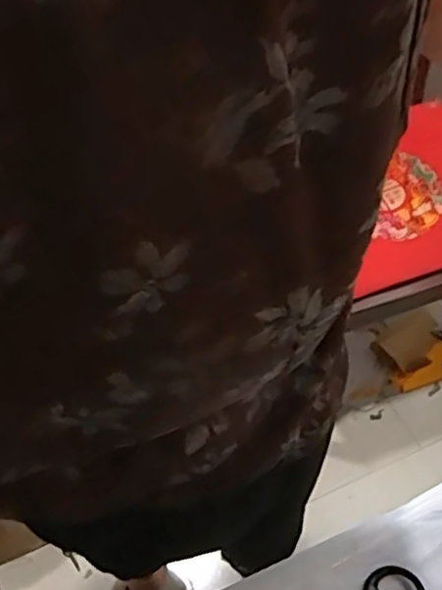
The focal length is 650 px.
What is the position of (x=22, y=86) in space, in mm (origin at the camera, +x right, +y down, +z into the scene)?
(-52, -54, 187)

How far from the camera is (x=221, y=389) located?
0.30m

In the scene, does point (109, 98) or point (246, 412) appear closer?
point (109, 98)

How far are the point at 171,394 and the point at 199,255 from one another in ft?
0.26

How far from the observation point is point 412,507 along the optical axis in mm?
645

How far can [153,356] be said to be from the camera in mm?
270

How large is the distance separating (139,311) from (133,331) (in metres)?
0.01

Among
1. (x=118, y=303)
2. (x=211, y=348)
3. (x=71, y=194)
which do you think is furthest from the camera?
(x=211, y=348)

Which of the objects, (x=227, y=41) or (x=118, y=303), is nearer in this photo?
(x=227, y=41)

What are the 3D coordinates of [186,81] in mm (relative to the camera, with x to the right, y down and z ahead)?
(-10, -59, 202)

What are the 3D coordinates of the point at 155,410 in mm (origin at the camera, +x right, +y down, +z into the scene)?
(-31, 54, 301)

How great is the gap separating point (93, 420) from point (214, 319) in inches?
3.36

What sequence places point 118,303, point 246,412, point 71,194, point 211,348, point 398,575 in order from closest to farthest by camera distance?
point 71,194 → point 118,303 → point 211,348 → point 246,412 → point 398,575

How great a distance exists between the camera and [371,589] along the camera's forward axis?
0.58 meters

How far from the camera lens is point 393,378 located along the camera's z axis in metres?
1.58

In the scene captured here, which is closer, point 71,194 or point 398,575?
point 71,194

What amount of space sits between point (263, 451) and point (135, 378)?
0.743 feet

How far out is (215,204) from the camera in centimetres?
23.0

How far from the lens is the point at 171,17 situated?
19.0cm

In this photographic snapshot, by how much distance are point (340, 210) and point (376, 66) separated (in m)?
0.06

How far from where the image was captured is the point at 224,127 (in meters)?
0.21

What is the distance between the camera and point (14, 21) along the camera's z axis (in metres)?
0.17
